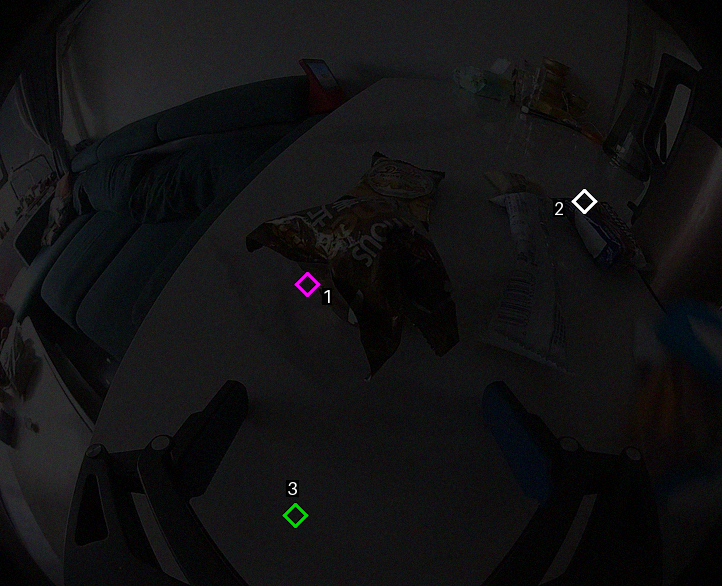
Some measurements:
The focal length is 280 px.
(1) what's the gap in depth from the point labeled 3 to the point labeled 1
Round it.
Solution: Approximately 0.07 m
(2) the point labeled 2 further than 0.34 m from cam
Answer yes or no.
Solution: No
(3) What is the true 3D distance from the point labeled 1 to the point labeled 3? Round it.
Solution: Approximately 0.12 m
